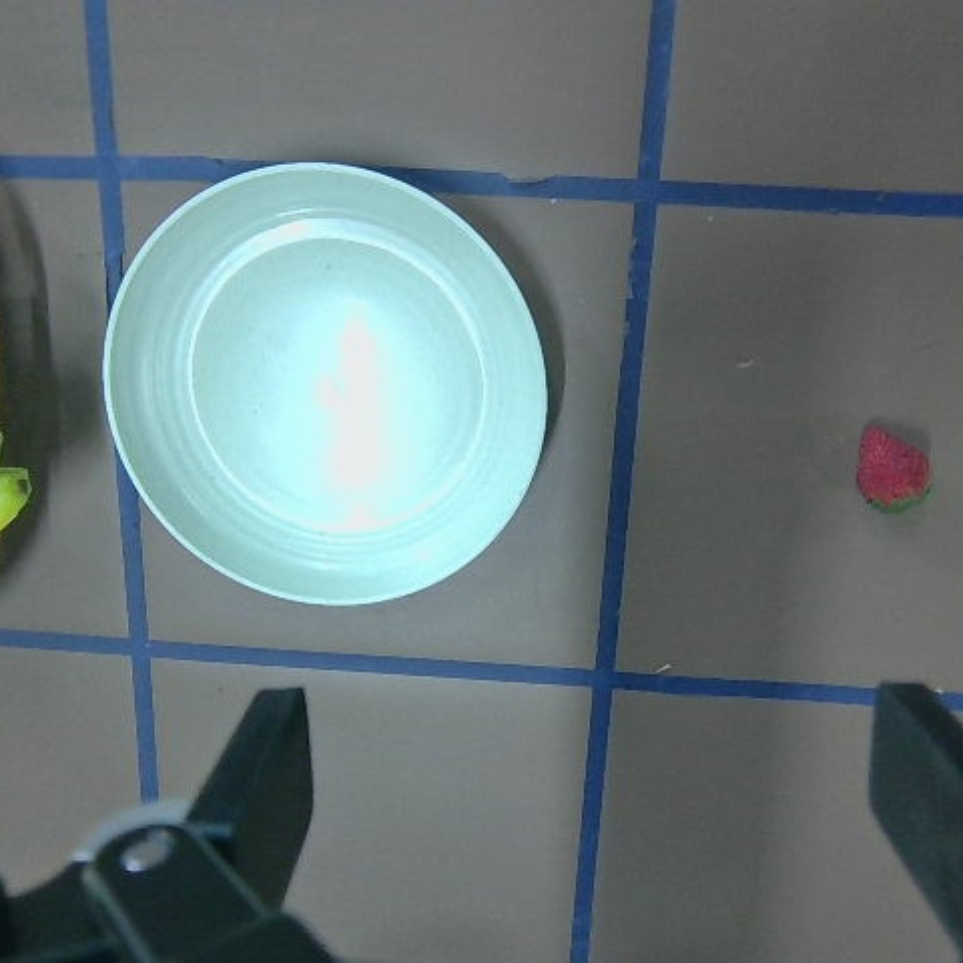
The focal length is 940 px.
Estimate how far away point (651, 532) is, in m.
0.451
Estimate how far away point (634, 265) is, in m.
0.415
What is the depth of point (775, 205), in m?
0.406
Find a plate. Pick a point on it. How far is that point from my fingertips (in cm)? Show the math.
Where the fingertips would meet: pixel (589, 706), depth: about 15.9 cm
Plate: pixel (326, 372), depth: about 42.9 cm
Ahead = object depth - fingertip depth = 42.9 - 15.9 = 27.0 cm
Right of the fingertips: about -10.1 cm
Down from the fingertips: about -8.7 cm
Distance = sqrt(ahead^2 + right^2 + down^2) = sqrt(27.0^2 + (-10.1)^2 + (-8.7)^2) = 30.1 cm
